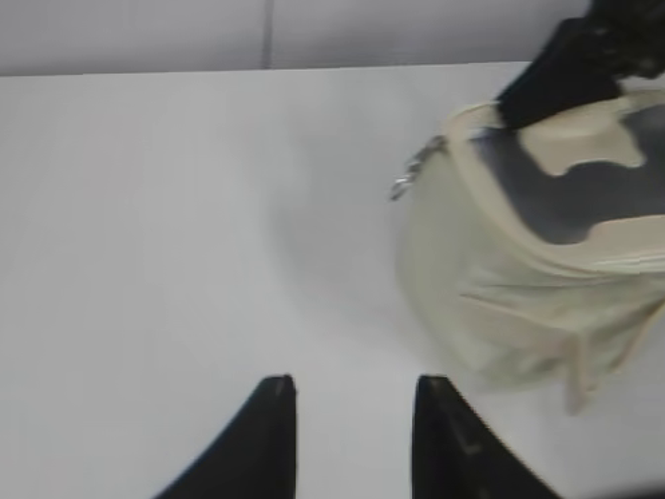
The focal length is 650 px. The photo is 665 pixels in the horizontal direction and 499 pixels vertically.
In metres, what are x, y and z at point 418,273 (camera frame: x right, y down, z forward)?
(0.056, 0.016, 0.430)

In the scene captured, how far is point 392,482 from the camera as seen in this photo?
0.392 meters

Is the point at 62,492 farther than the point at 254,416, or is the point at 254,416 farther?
the point at 62,492

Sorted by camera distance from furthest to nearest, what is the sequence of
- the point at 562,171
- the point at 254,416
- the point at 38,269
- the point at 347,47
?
1. the point at 347,47
2. the point at 38,269
3. the point at 562,171
4. the point at 254,416

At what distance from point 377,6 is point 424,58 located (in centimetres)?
9.0

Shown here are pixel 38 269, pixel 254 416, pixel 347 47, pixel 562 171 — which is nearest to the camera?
pixel 254 416

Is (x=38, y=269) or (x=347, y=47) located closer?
(x=38, y=269)

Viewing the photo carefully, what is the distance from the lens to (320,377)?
16.99 inches

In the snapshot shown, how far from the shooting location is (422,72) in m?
0.667

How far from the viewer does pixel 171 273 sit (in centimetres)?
47.5

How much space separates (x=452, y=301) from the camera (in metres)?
0.399

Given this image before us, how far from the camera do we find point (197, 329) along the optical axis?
44.7cm

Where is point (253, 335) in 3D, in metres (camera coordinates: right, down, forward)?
(-0.054, 0.058, 0.448)

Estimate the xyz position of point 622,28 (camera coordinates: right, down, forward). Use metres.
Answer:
(0.135, -0.103, 0.306)

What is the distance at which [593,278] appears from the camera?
0.331 m

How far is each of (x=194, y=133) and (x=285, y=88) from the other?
10.6 centimetres

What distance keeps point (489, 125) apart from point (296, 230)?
0.618 ft

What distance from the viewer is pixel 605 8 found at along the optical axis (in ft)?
1.014

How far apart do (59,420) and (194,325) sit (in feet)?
0.326

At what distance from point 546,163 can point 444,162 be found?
0.184 ft

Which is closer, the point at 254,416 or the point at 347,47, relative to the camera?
the point at 254,416

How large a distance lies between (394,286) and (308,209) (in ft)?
0.324

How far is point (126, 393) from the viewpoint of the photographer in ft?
1.352
